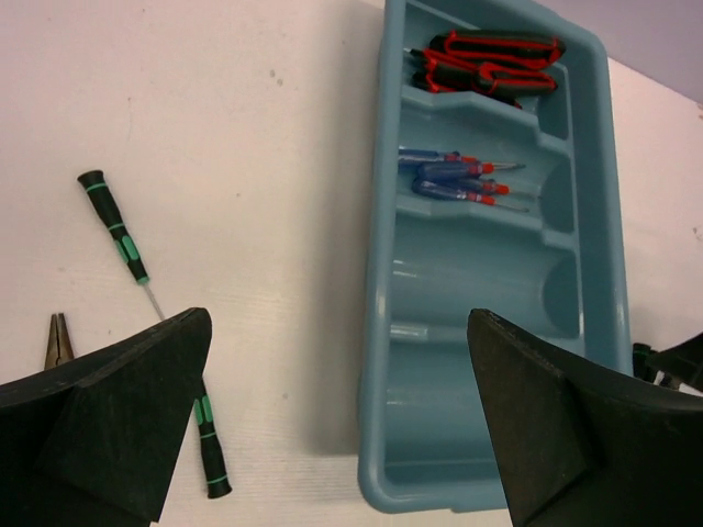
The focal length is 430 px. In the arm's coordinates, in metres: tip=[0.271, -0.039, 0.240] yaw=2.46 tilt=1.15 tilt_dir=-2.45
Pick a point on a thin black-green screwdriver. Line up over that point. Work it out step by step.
Thin black-green screwdriver: pixel (91, 180)
Spot straight below the gripper: (235, 346)
Error right in the picture ≈ -0.121 m
Error up in the picture ≈ 0.128 m
Picture right, in the arm's axes = (cos(yaw), sin(yaw)) = (cos(2.46), sin(2.46)) = (-0.777, 0.630)
Picture up, in the arm's axes = (-sin(yaw), cos(yaw)) = (-0.630, -0.777)
Move = error right · picture right + error up · picture up = -0.121 · (-0.777, 0.630) + 0.128 · (-0.630, -0.777) = (0.013, -0.176) m
New position = tip + move = (0.271, -0.039) + (0.013, -0.176) = (0.284, -0.215) m
Distance to move = √(0.013² + (-0.176)²) = 0.176 m
Lined up already (within 0.02 m)? 0.176 ≥ 0.02, so no
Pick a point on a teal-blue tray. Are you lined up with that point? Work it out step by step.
Teal-blue tray: pixel (545, 268)
Spot straight below the gripper: (235, 346)
Error right in the picture ≈ 0.345 m
Error up in the picture ≈ 0.093 m
Picture right, in the arm's axes = (cos(yaw), sin(yaw)) = (cos(2.46), sin(2.46)) = (-0.777, 0.630)
Picture up, in the arm's axes = (-sin(yaw), cos(yaw)) = (-0.630, -0.777)
Move = error right · picture right + error up · picture up = 0.345 · (-0.777, 0.630) + 0.093 · (-0.630, -0.777) = (-0.327, 0.145) m
New position = tip + move = (0.271, -0.039) + (-0.327, 0.145) = (-0.056, 0.106) m
Distance to move = √((-0.327)² + 0.145²) = 0.358 m
Lined up (within 0.02 m)? 0.358 ≥ 0.02, so no
